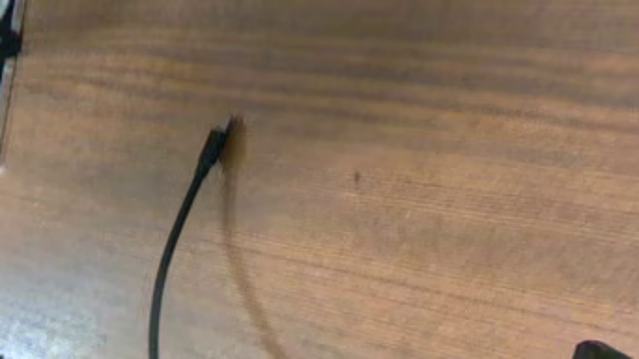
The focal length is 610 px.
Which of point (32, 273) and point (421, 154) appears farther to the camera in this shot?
point (32, 273)

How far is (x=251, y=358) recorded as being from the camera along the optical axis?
282 millimetres

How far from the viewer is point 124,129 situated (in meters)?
0.32

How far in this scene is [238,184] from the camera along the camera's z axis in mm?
294

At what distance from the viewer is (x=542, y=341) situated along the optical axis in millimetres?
237

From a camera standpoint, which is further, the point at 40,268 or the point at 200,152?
the point at 40,268

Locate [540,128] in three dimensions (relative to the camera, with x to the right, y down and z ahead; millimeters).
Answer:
(87, -21, 245)

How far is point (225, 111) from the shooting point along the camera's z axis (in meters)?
0.30

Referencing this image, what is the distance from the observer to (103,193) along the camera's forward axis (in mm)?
325

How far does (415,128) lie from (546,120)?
0.05m

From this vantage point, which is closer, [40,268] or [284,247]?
[284,247]

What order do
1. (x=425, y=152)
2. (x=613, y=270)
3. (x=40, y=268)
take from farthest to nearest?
(x=40, y=268) → (x=425, y=152) → (x=613, y=270)

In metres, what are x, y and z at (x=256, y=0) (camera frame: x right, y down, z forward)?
(-0.032, -0.090, 0.300)

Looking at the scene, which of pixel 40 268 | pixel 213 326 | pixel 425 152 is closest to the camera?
pixel 425 152

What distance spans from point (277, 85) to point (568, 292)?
0.505ft

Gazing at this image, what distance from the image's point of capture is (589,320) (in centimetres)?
23.2

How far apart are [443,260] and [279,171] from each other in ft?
0.28

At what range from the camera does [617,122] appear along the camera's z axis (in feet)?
0.77

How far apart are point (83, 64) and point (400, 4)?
188 millimetres

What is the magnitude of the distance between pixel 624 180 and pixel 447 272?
2.94 inches

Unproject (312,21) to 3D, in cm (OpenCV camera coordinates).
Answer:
(-0.3, -7.6, 28.7)

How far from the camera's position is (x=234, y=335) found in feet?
0.94

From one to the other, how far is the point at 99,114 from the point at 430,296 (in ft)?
0.67
